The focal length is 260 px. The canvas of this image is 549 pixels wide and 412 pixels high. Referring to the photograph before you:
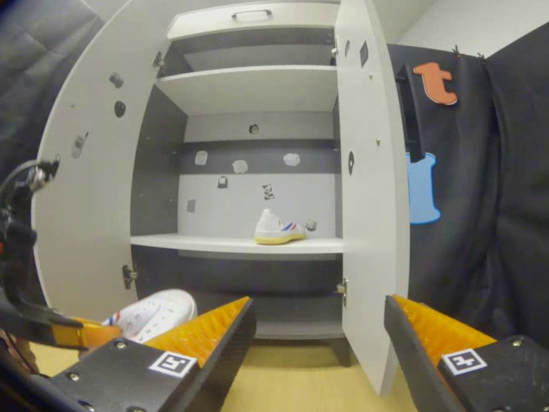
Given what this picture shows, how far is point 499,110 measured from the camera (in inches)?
29.44

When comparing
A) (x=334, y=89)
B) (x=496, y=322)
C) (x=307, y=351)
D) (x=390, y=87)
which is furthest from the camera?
(x=496, y=322)

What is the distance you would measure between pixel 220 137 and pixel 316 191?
14.63 inches

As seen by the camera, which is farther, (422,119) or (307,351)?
(422,119)

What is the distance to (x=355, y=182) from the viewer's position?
1.162 feet

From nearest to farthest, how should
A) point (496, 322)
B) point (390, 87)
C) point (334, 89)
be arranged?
1. point (390, 87)
2. point (334, 89)
3. point (496, 322)

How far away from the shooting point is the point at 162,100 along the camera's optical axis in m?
0.62

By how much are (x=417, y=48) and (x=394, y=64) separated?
0.24 meters

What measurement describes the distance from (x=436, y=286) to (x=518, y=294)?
1.316 ft

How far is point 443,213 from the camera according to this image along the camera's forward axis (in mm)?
830

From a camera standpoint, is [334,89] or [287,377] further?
[334,89]

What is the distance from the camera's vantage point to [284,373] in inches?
16.97

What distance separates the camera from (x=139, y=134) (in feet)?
1.73

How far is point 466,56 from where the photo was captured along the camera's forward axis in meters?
0.82

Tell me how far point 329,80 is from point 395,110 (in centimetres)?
43.8

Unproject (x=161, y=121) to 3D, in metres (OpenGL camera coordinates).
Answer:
(-0.335, 0.267, -0.639)

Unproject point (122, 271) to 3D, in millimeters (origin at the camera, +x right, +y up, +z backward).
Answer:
(-335, -159, -459)

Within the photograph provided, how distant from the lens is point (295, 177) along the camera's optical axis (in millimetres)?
765

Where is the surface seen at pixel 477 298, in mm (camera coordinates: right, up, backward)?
(912, -517, -814)

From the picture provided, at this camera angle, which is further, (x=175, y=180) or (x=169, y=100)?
(x=175, y=180)

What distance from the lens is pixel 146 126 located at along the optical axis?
1.836 ft

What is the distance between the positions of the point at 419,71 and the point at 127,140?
3.949 ft

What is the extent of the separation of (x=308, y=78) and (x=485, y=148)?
33.71 inches
